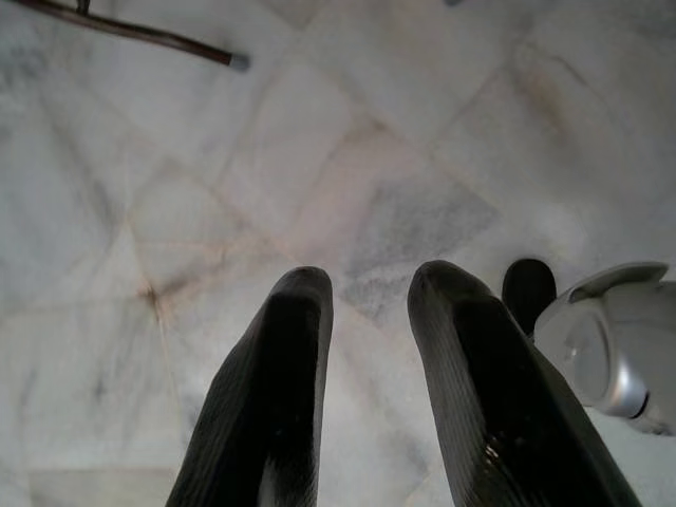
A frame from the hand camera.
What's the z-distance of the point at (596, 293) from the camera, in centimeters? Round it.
The z-distance from the camera to the point at (596, 293) is 30 centimetres.
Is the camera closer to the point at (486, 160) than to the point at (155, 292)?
yes
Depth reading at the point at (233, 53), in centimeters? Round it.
The scene depth at the point at (233, 53) is 73 centimetres.
